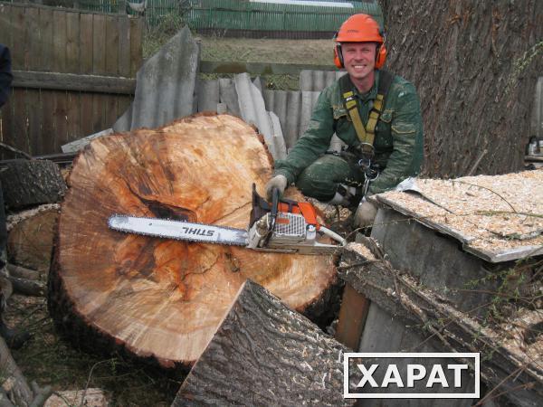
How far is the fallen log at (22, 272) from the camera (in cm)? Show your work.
Edges: (7, 268), (40, 277)
True size ≈ 22.5 cm
Apparent size = √((40 − 7)² + (277 − 268)²) = 34 px
Focal length ≈ 580 px
Depth = focal length × true size ÷ apparent size = 580 × 22.5 ÷ 34 = 383.8 cm
